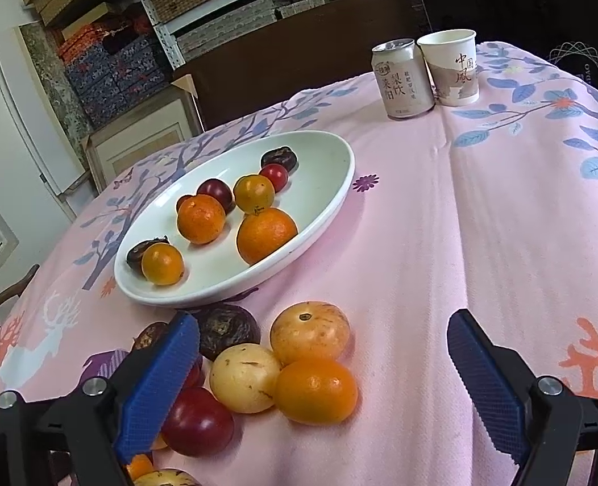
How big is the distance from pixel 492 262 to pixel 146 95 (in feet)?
4.92

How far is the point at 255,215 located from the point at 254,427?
0.468 ft

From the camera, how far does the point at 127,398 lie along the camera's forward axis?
71 millimetres

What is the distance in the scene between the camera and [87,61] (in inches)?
47.99

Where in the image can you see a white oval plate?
(323,197)

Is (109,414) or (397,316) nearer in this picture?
(109,414)

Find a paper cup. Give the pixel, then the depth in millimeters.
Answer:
[452, 66], 326 millimeters

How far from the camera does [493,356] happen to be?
79 millimetres

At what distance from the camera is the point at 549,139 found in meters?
0.23

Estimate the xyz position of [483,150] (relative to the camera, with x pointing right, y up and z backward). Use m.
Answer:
(0.160, 0.079, -0.267)

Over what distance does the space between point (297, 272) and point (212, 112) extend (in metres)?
1.11

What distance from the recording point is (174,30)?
1069mm

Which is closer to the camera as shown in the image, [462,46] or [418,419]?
[418,419]

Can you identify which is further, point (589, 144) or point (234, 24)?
point (234, 24)

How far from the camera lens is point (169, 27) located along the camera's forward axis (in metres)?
1.06

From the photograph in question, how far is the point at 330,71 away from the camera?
1055mm

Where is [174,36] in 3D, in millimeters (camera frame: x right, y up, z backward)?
(-489, 767, -1099)

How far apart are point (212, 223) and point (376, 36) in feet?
3.17

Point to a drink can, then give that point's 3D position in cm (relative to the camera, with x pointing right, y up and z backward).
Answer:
[403, 77], at (11.7, 18.7, -35.3)

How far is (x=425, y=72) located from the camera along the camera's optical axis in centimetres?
35.6
